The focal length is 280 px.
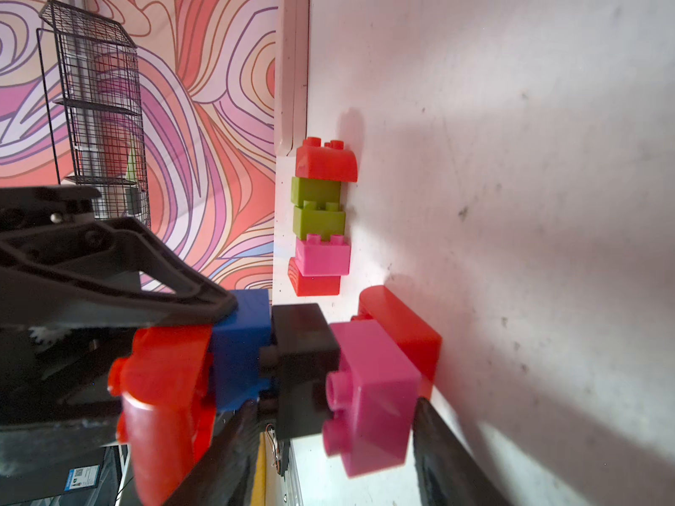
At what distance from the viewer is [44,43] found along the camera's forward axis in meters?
0.525

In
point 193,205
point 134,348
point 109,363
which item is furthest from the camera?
point 193,205

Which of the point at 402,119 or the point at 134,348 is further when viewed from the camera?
the point at 402,119

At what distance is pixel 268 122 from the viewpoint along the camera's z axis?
0.684m

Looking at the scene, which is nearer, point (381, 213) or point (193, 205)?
point (381, 213)

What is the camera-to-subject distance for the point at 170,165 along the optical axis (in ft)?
2.128

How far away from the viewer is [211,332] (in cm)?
9.6

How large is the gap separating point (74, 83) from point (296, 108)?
19.67 inches

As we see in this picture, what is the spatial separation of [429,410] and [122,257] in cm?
13.7

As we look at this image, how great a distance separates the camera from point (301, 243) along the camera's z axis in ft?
0.636

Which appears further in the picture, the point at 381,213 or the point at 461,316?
the point at 381,213

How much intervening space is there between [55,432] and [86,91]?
0.676m

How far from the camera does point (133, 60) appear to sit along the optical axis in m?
0.576

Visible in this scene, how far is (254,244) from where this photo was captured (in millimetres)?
745

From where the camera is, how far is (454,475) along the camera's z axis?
0.209 feet

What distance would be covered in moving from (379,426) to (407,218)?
0.251 ft

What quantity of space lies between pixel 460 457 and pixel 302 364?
49 mm

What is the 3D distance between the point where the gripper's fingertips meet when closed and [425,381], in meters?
0.036

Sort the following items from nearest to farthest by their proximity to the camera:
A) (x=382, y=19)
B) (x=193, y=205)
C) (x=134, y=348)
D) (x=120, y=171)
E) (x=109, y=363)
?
(x=134, y=348), (x=109, y=363), (x=382, y=19), (x=120, y=171), (x=193, y=205)

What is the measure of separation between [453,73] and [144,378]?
12.8cm

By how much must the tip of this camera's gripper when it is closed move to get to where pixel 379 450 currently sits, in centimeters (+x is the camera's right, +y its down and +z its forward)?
(1.2, 0.7, -0.7)

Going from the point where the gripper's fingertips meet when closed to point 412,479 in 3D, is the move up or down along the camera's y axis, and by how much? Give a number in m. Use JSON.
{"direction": "down", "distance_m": 0.042}

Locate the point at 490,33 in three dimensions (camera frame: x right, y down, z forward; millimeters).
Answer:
(43, -58, 80)

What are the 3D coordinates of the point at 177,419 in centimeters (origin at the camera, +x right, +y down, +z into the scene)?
(-4.0, 3.9, 7.2)

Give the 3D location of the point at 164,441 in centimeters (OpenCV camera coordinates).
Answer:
(-4.4, 4.4, 7.2)

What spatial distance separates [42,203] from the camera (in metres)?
0.125

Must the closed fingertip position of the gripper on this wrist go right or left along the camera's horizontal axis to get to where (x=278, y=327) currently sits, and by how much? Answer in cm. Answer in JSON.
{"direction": "left", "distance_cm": 2.3}
